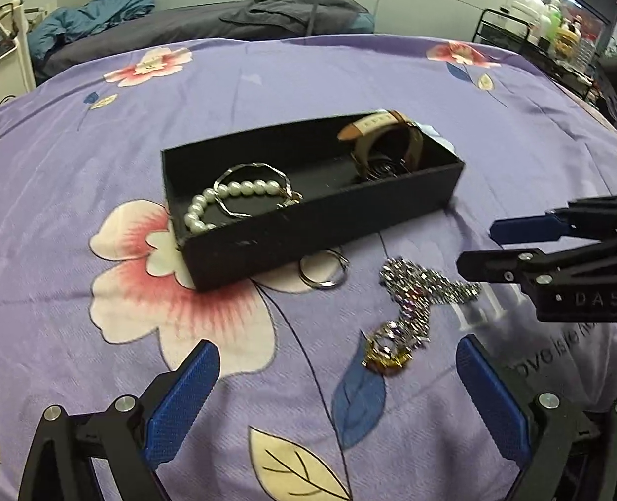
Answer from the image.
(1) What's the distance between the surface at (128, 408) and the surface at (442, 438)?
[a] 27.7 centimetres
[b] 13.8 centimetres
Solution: [b] 13.8 centimetres
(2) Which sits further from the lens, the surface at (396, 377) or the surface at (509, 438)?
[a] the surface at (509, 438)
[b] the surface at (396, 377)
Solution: [b] the surface at (396, 377)
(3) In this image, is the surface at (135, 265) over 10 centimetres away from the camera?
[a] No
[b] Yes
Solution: [b] Yes
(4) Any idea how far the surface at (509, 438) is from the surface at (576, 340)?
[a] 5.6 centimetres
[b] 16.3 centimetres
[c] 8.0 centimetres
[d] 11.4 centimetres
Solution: [b] 16.3 centimetres
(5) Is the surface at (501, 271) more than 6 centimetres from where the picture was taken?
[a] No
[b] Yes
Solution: [b] Yes
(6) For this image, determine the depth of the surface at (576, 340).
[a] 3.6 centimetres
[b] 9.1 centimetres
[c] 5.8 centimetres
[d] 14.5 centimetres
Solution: [d] 14.5 centimetres
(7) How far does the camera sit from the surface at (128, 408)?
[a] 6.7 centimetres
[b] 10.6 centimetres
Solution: [a] 6.7 centimetres
